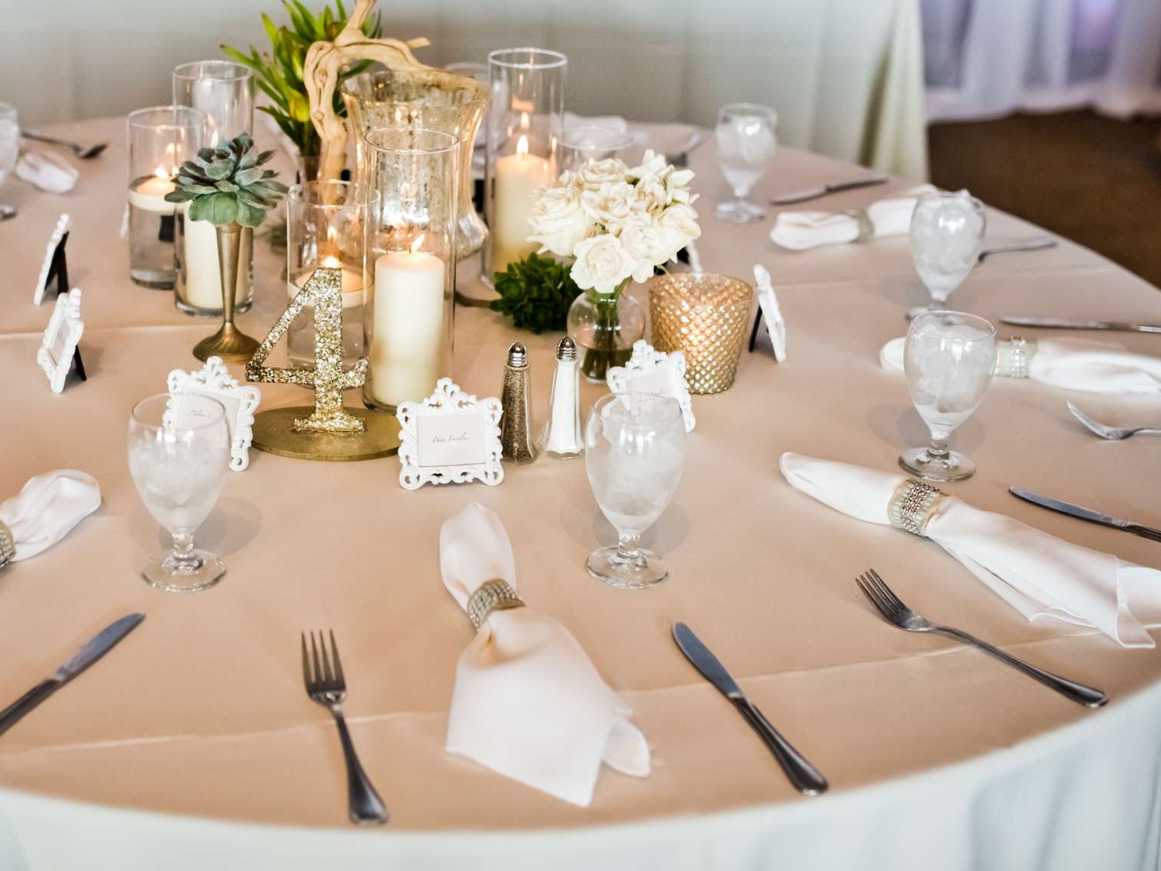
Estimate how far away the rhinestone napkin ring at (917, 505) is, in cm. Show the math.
Endpoints: (927, 483), (898, 529)
True span ≈ 4.5 cm
Apparent span = √((927 − 898)² + (529 − 483)²) = 54 px
Focal length ≈ 1490 px
Depth = focal length × true span ÷ apparent span = 1490 × 4.5 ÷ 54 = 124.2 cm
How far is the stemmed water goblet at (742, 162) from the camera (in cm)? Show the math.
Endpoints: (748, 102), (740, 222)
True span ≈ 15.5 cm
Apparent span = √((748 − 740)² + (222 − 102)²) = 120 px
Depth = focal length × true span ÷ apparent span = 1490 × 15.5 ÷ 120 = 192.5 cm
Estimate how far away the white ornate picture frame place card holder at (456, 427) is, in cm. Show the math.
Endpoints: (448, 377), (448, 484)
True span ≈ 9.3 cm
Apparent span = 484 − 377 = 107 px
Depth = focal length × true span ÷ apparent span = 1490 × 9.3 ÷ 107 = 129.5 cm
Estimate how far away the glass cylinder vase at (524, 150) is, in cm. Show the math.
Endpoints: (527, 47), (523, 258)
True span ≈ 25.4 cm
Apparent span = √((527 − 523)² + (258 − 47)²) = 211 px
Depth = focal length × true span ÷ apparent span = 1490 × 25.4 ÷ 211 = 179.4 cm
